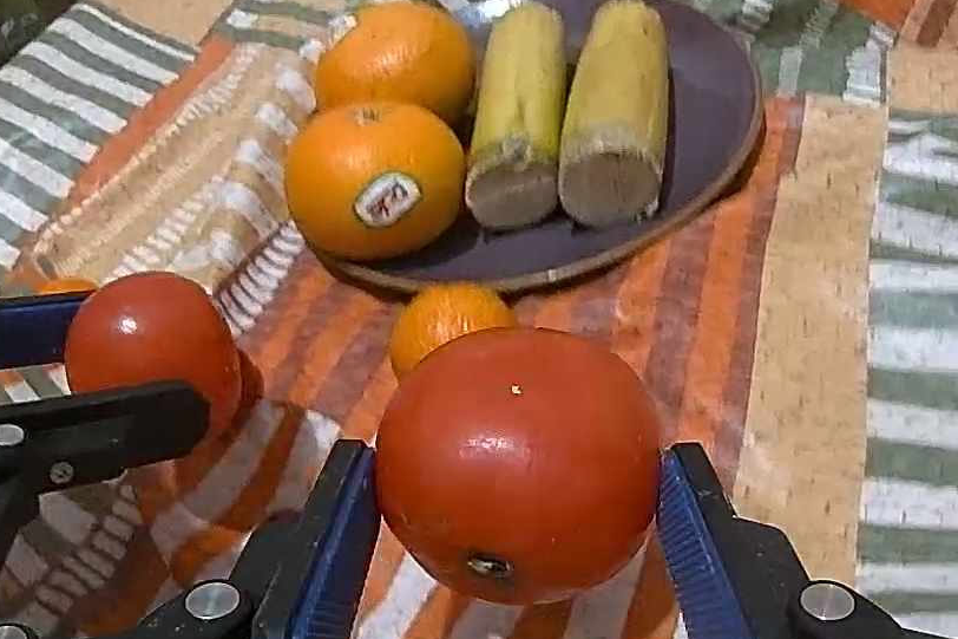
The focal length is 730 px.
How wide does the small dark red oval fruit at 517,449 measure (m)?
0.046 m
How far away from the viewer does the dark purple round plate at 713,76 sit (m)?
0.274 m
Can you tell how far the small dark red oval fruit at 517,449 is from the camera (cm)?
10.6 cm
